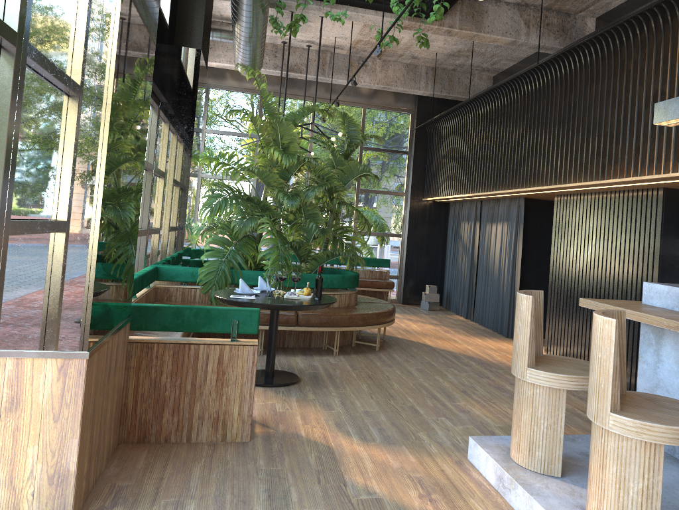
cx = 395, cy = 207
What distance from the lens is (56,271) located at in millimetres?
2626

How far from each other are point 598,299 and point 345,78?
7.32 metres

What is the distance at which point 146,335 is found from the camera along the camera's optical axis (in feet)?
14.9

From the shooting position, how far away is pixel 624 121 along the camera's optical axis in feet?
18.0

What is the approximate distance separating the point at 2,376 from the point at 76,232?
684 mm

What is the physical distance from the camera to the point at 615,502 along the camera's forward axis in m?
2.54

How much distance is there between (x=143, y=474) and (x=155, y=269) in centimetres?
332

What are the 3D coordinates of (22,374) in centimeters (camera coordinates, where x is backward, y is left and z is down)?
(-259, 164, 73)

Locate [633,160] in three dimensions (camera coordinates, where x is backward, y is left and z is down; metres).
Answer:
(-5.28, -2.13, -0.43)

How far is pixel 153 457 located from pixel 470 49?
784 centimetres

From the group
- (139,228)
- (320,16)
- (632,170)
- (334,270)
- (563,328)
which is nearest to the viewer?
(632,170)

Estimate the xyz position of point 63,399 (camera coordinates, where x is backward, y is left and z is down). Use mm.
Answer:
(-2624, 1477, 853)

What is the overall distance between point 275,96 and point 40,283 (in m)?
8.74

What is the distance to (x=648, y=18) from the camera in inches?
205

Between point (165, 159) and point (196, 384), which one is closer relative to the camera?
point (196, 384)

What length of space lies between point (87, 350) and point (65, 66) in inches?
50.4

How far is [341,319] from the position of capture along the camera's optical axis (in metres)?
6.41

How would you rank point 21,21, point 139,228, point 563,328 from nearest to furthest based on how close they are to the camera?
point 21,21 < point 139,228 < point 563,328

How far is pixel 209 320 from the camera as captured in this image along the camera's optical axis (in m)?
3.77

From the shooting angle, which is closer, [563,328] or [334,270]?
[563,328]

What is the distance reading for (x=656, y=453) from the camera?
247cm

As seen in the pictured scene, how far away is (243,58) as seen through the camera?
777cm

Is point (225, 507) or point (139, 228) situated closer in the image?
point (225, 507)
